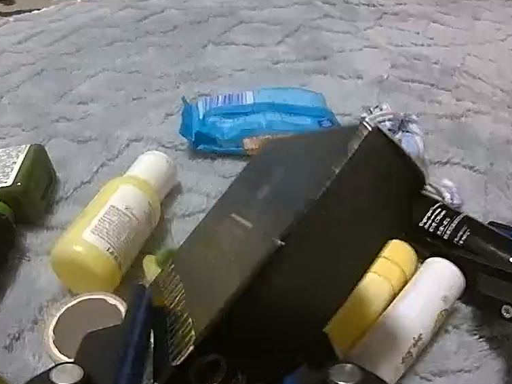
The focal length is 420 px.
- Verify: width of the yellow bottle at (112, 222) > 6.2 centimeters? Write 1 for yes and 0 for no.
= 0
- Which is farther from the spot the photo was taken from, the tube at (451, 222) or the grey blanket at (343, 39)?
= grey blanket
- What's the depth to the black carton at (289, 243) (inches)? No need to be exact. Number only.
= 3
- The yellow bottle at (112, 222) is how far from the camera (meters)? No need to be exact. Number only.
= 0.17
